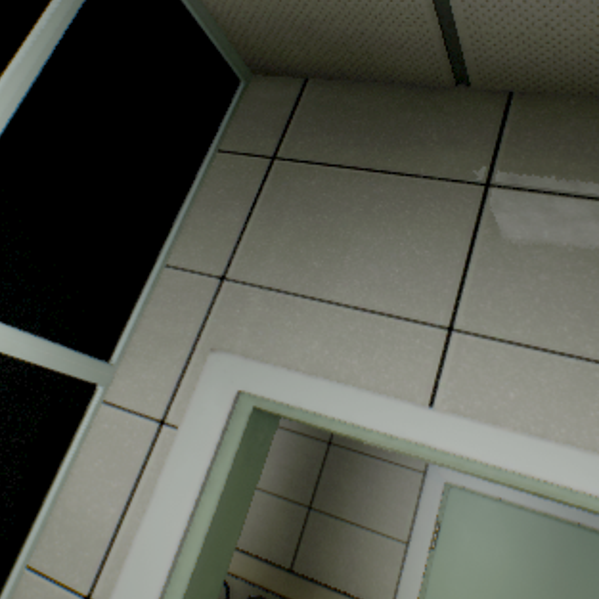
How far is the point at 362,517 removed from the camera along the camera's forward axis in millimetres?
4904

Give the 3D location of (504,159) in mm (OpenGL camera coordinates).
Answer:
(672, 456, -1889)

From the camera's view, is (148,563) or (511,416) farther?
(148,563)

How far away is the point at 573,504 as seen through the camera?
1.54 metres

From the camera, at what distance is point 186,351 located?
2.13 m

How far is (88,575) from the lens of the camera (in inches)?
78.7

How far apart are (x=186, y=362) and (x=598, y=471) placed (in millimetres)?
1269

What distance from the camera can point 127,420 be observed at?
2128 millimetres

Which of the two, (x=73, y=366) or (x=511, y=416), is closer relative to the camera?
(x=511, y=416)

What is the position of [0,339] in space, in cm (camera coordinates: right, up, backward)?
(-79, -9, -180)

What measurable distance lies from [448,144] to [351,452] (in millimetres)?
3544

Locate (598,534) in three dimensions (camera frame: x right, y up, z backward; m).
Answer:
(2.03, -1.56, -4.19)

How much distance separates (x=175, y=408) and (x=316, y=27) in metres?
1.34

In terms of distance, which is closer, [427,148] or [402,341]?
[402,341]

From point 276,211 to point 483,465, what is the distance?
1080 mm

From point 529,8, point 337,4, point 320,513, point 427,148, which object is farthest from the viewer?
point 320,513

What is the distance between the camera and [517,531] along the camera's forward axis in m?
4.40

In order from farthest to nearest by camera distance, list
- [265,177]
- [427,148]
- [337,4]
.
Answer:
[265,177]
[427,148]
[337,4]

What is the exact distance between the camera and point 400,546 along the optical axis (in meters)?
4.73

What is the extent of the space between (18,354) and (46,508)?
534 millimetres

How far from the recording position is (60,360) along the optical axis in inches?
78.5

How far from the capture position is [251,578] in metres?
5.06

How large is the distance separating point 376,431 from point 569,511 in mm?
3203
